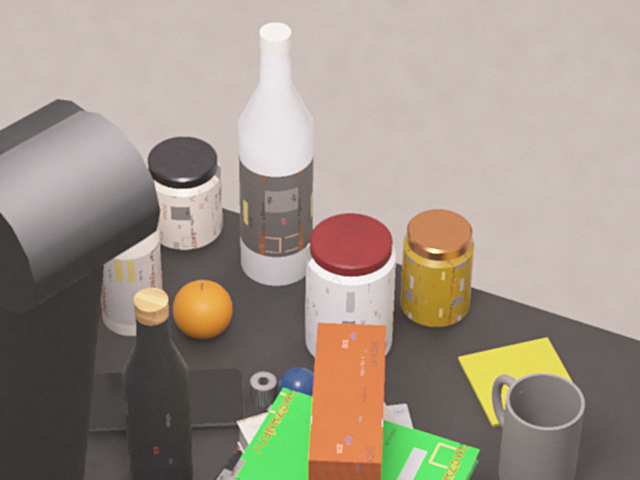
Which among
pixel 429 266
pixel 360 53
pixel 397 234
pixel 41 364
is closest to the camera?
pixel 41 364

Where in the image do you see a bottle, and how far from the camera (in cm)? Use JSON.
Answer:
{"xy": [275, 169], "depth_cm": 208.0}

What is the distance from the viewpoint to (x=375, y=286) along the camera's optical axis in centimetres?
202.2

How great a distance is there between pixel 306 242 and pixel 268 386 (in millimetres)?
191

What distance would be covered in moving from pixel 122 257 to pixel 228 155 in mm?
1423

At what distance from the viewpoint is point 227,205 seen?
3377 millimetres

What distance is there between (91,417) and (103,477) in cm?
7.3

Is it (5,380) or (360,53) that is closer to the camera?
(5,380)

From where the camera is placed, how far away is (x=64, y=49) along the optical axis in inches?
145.02

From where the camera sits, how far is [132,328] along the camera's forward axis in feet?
6.965

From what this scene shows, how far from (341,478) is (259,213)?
0.409 meters

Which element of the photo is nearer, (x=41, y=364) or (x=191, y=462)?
(x=41, y=364)

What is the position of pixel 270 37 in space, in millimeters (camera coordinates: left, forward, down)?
(48, 2007, -195)

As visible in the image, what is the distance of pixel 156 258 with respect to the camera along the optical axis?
6.835 ft

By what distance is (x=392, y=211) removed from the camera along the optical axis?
3.370 meters

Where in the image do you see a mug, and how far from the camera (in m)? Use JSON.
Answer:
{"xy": [539, 410], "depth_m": 1.984}

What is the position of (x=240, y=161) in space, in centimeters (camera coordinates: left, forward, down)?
(8.0, 210.7, -7.9)

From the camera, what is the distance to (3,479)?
5.087 feet

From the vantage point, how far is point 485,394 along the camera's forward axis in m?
2.068
